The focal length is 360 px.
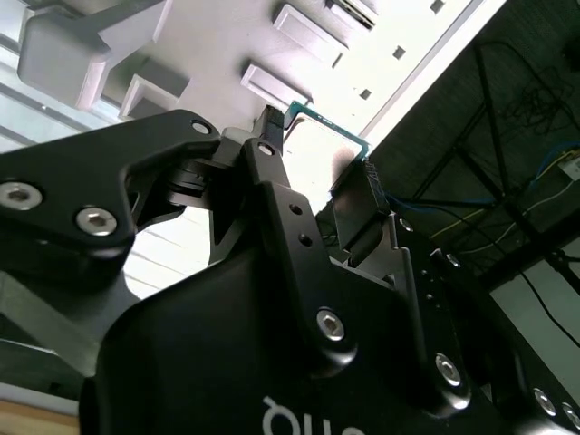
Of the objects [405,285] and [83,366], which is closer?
[83,366]

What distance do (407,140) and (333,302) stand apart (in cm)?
124.2

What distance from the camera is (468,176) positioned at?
129.8 centimetres

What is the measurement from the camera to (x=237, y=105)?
29.6cm

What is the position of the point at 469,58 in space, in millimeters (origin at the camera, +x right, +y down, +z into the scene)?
(544, -473, 1065)

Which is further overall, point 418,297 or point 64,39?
point 64,39

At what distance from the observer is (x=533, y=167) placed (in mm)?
1315

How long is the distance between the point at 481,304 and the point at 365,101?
23.1 cm

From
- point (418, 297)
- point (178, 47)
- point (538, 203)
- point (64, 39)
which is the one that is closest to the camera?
point (418, 297)

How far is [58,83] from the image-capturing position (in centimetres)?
14.7

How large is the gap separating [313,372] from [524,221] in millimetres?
1151

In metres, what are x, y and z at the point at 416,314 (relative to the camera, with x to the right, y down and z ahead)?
(0.030, 0.023, 0.084)

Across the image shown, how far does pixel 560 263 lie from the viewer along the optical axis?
0.811 metres

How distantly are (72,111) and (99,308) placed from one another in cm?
30.0

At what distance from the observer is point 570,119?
1.207 metres

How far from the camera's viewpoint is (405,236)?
4.70 inches

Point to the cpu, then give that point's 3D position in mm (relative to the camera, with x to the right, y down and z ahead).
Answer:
[328,146], at (17, -29, 149)

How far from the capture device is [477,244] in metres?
1.520
